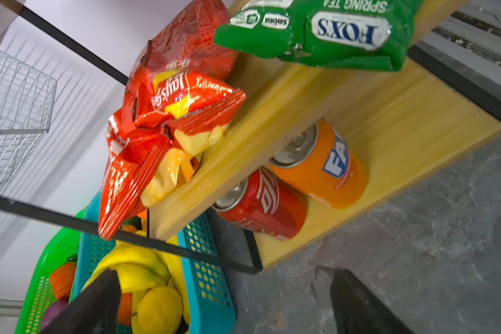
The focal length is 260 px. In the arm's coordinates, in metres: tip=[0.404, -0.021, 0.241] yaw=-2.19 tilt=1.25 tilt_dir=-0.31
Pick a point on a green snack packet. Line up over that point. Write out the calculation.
Green snack packet: at (336, 4)
Spot straight below the gripper: (399, 321)
Gap right in the image: about 0.069 m, ignoring height (the point only appears left of the landing spot because of the viewpoint)
Gap up in the image: about 0.122 m
Image right, in the arm's axes = (cos(yaw), sin(yaw)) = (cos(-2.19), sin(-2.19)) = (-0.580, -0.814)
Image up, in the arm's axes = (-sin(yaw), cos(yaw)) = (0.814, -0.580)
Move = gap right * image right + gap up * image up = 0.069 * (-0.580, -0.814) + 0.122 * (0.814, -0.580) = (0.059, -0.127) m
Target = tip + move = (0.404, -0.021) + (0.059, -0.127) = (0.463, -0.148) m
Length of the move = sqrt(0.059^2 + (-0.127)^2) = 0.140 m
Lined up to begin with (within 0.02 m)? 0.140 >= 0.02, so no
